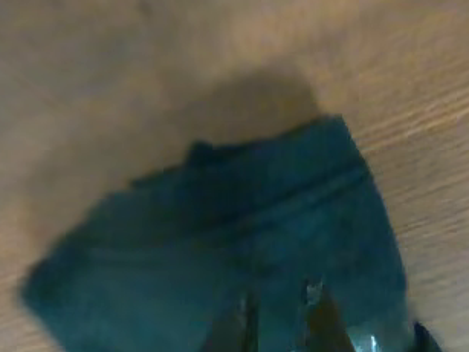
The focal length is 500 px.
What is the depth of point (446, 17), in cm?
18.3
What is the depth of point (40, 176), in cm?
21.3
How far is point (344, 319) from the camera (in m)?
0.176
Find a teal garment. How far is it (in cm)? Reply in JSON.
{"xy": [258, 218], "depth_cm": 18.7}
